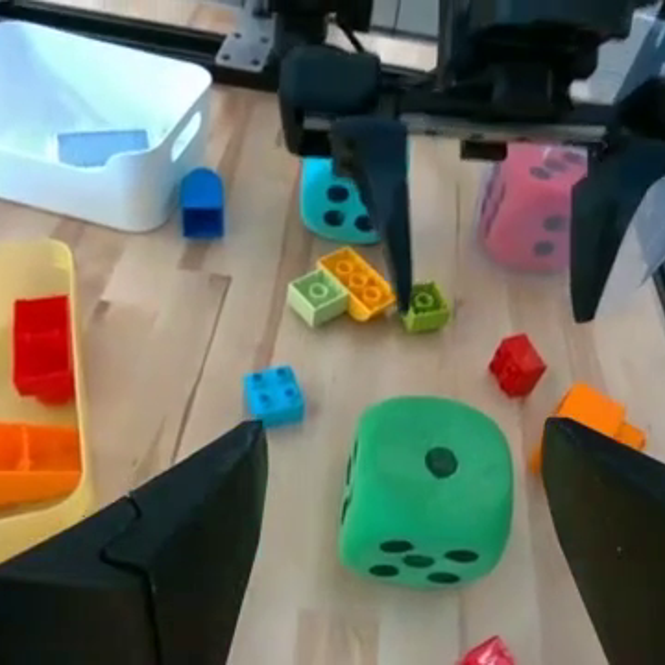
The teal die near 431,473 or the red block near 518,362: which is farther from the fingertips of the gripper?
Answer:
the red block
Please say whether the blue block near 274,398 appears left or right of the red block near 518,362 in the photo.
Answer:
left
